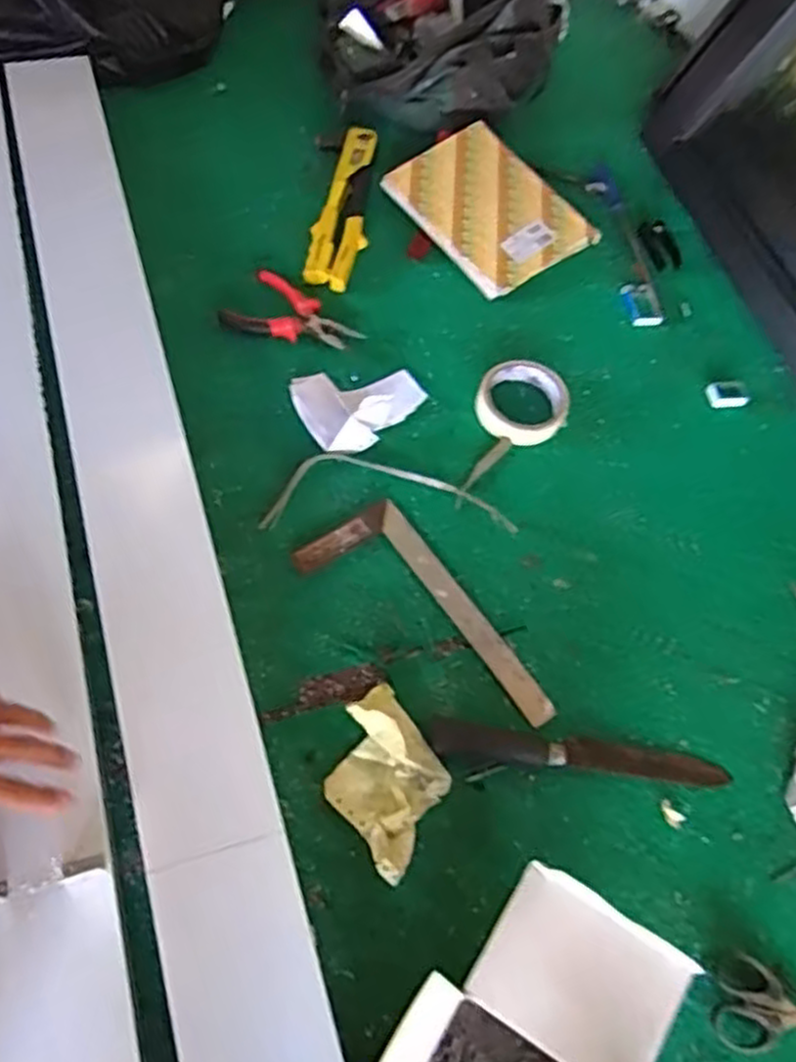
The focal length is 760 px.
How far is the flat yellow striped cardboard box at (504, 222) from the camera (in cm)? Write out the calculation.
Opposite edges: (429, 148), (547, 270)
Real size across the view ~ 20.1 cm
Size in the image = sqrt((547 - 429)**2 + (270 - 148)**2) = 170 px
Depth = focal length * real size / size in the image = 760 * 20.1 / 170 = 89.9 cm
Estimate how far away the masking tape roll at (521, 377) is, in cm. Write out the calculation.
Opposite edges: (474, 403), (570, 403)
Real size across the view ~ 10.0 cm
Size in the image = 570 - 474 = 96 px
Depth = focal length * real size / size in the image = 760 * 10.0 / 96 = 79.2 cm
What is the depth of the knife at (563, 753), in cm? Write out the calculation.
Opposite edges: (426, 738), (731, 780)
Real size across the view ~ 25.4 cm
Size in the image = sqrt((731 - 426)**2 + (780 - 738)**2) = 308 px
Depth = focal length * real size / size in the image = 760 * 25.4 / 308 = 62.7 cm
